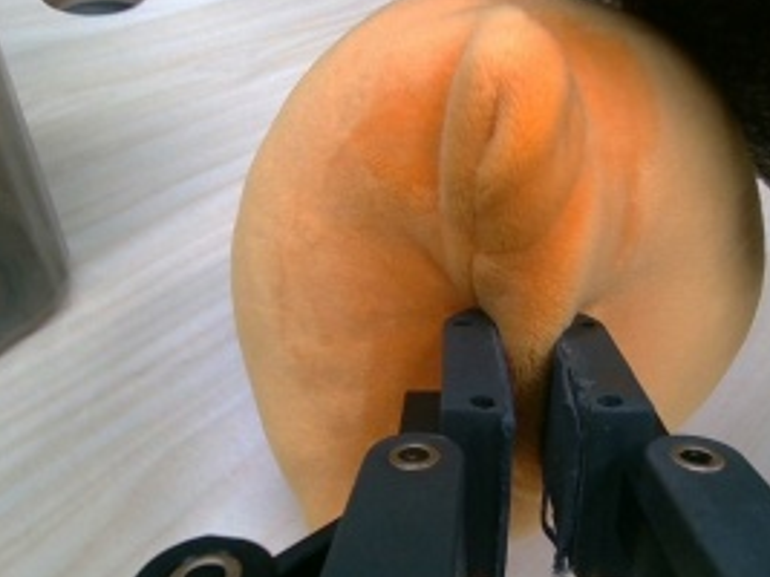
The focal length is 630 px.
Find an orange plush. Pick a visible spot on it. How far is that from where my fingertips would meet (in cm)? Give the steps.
Where the fingertips would meet: at (521, 364), depth: about 11.2 cm
Orange plush: at (500, 168), depth: about 8.4 cm
Ahead = object depth - fingertip depth = 8.4 - 11.2 = -2.8 cm
Right of the fingertips: about -0.5 cm
Down from the fingertips: about -2.8 cm
Distance = sqrt(ahead^2 + right^2 + down^2) = sqrt((-2.8)^2 + (-0.5)^2 + (-2.8)^2) = 4.0 cm
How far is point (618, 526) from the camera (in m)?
0.079
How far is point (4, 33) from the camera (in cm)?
28.4
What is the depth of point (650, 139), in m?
0.096
